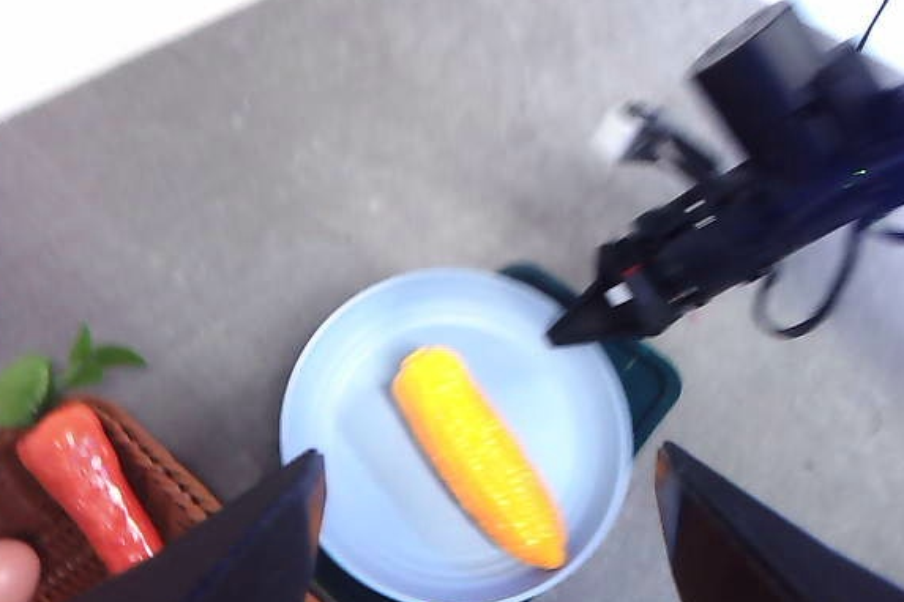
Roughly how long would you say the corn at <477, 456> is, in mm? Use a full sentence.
The maximum extent of the corn at <477, 456> is roughly 151mm.
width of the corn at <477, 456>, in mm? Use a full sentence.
The corn at <477, 456> has a width of 50mm.
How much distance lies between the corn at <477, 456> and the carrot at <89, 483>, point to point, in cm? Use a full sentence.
The corn at <477, 456> and the carrot at <89, 483> sit about 20.2cm from each other.
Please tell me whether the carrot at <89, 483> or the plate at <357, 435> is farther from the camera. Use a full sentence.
Depth comparison of the carrot at <89, 483> and the plate at <357, 435>: the farther is the plate.
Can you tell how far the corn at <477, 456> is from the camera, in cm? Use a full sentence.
From the lens, the corn at <477, 456> is about 41.8cm away.
